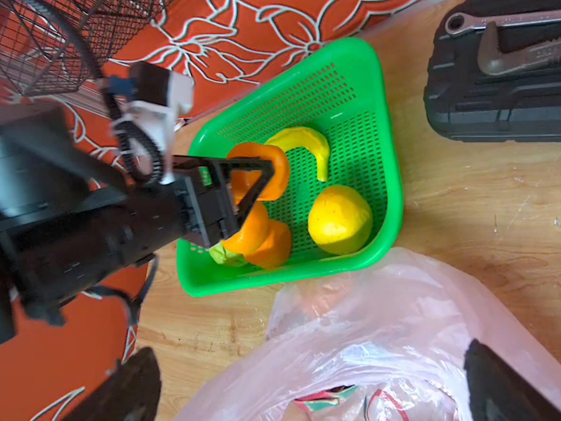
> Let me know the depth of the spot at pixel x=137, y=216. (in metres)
0.261 metres.
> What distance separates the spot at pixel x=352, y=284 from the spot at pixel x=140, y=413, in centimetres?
25.2 centimetres.
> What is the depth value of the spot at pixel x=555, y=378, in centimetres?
22.5 centimetres.
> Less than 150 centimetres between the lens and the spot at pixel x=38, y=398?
Yes.
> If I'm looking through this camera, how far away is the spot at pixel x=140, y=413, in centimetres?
9.3 centimetres.
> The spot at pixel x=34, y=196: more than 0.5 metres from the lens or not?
No.
